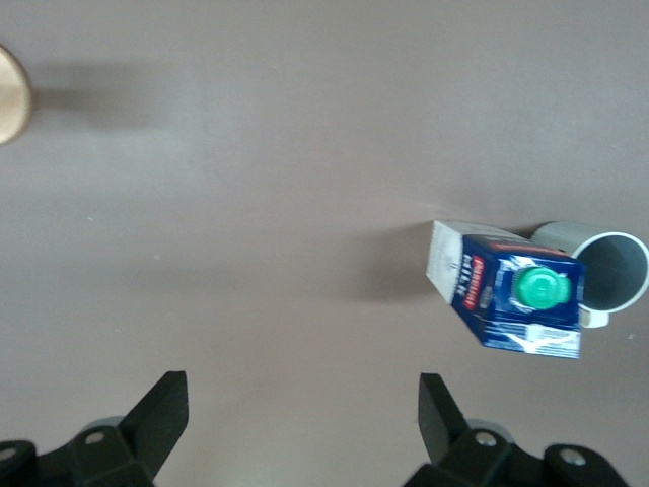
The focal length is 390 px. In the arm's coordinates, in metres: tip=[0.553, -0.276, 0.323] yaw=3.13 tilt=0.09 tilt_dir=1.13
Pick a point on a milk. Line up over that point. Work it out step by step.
Milk: pixel (522, 299)
Spot straight below the gripper: (329, 252)
Error right in the image ~ 0.148 m
Error up in the image ~ 0.001 m
Image right, in the arm's axes = (cos(yaw), sin(yaw)) = (cos(3.13), sin(3.13)) = (-1.000, 0.012)
Image up, in the arm's axes = (-sin(yaw), cos(yaw)) = (-0.012, -1.000)
Move = error right * image right + error up * image up = 0.148 * (-1.000, 0.012) + 0.001 * (-0.012, -1.000) = (-0.148, 0.001) m
Goal = tip + move = (0.553, -0.276) + (-0.148, 0.001) = (0.405, -0.275) m
Length of the move = sqrt((-0.148)**2 + 0.001**2) = 0.148 m
Lined up already (within 0.02 m)? 0.148 >= 0.02, so no
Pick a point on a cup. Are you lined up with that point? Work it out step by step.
Cup: pixel (610, 273)
Spot straight below the gripper: (329, 252)
Error right in the image ~ 0.309 m
Error up in the image ~ -0.017 m
Image right, in the arm's axes = (cos(yaw), sin(yaw)) = (cos(3.13), sin(3.13)) = (-1.000, 0.012)
Image up, in the arm's axes = (-sin(yaw), cos(yaw)) = (-0.012, -1.000)
Move = error right * image right + error up * image up = 0.309 * (-1.000, 0.012) + (-0.017) * (-0.012, -1.000) = (-0.309, 0.021) m
Goal = tip + move = (0.553, -0.276) + (-0.309, 0.021) = (0.244, -0.255) m
Length of the move = sqrt((-0.309)**2 + 0.021**2) = 0.310 m
Lined up (within 0.02 m)? 0.310 >= 0.02, so no
